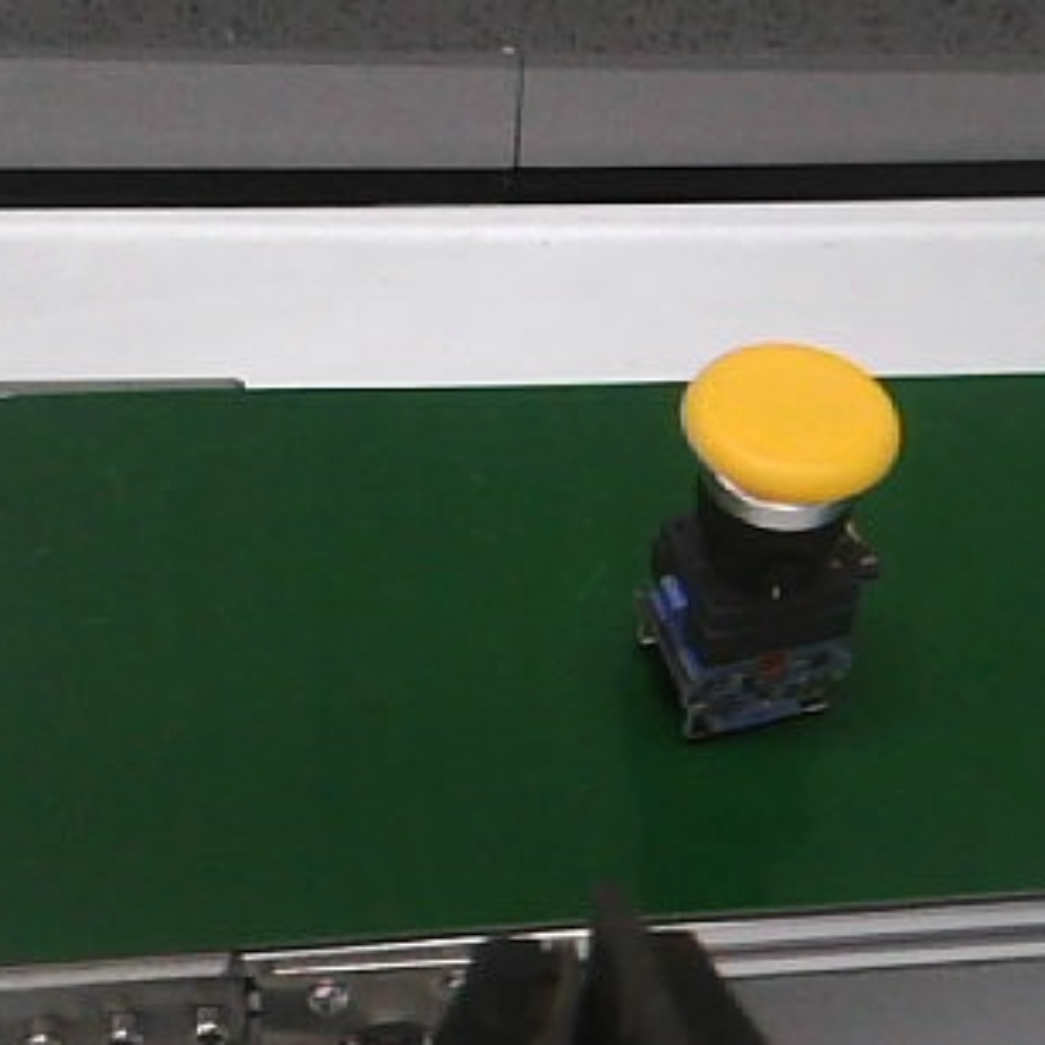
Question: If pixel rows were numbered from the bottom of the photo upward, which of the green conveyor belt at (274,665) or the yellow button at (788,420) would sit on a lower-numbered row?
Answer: The green conveyor belt.

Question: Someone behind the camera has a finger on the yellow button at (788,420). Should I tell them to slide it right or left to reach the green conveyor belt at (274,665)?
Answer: Left.

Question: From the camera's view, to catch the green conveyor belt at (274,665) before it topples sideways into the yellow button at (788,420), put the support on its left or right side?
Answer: Right.

